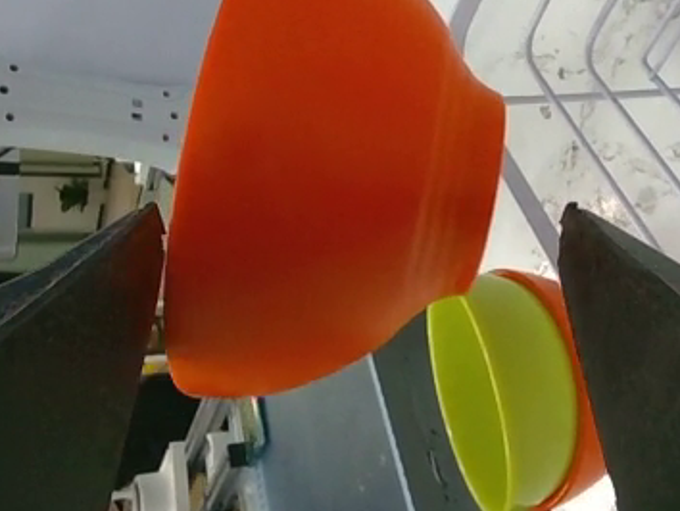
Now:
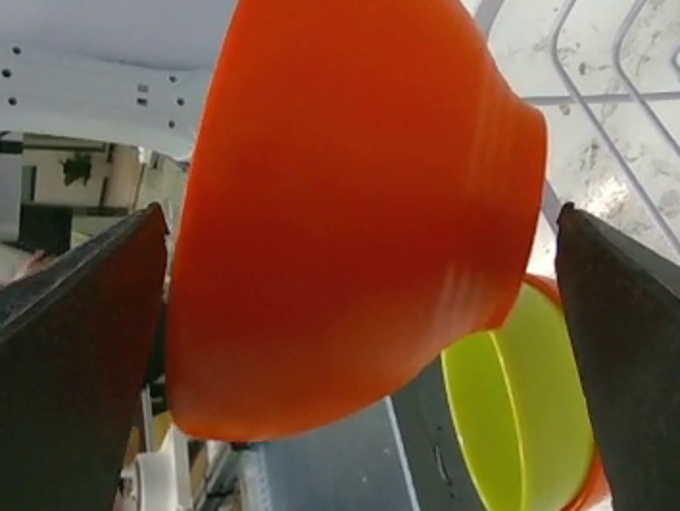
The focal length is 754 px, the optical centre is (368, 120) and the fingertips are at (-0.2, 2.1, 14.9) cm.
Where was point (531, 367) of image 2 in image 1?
[512, 356]
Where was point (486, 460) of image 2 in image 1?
[473, 449]
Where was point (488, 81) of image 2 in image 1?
[450, 66]
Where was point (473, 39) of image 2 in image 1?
[435, 28]
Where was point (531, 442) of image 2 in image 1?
[515, 431]
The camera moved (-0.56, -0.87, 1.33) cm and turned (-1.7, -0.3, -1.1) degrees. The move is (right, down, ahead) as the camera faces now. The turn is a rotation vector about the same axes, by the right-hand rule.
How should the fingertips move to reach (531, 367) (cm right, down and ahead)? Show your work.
Same point in image 1: (512, 356)
Lens distortion: small
With the camera's turn undone = (512, 356) rotated by (1.7, 0.3, 1.1) degrees = (510, 335)
Shift in y = 335 − 367 = -32 px
Pixels from centre = 335 − 120 = 215 px
Depth = (focal length × move down − pixels from centre × move ahead) / shift = (754 × (-0.87) − 215 × 1.33) / (-32) = (-655.98 − 285.95) / (-32) = -941.93 / (-32) = 29.4 cm
Right of the camera = (x − centre x) × depth / focal length = (531 − 368) × 29.4 / 754 = 6.4 cm
Down from the camera = (y − centre y) × depth / focal length = (367 − 120) × 29.4 / 754 = 9.6 cm
From the fingertips = (right, down, depth) − fingertips = (6.4, 9.6, 29.4) − (-0.2, 2.1, 14.9) = (6.6, 7.5, 14.5) cm
Would closing now pinch that exact spot? no
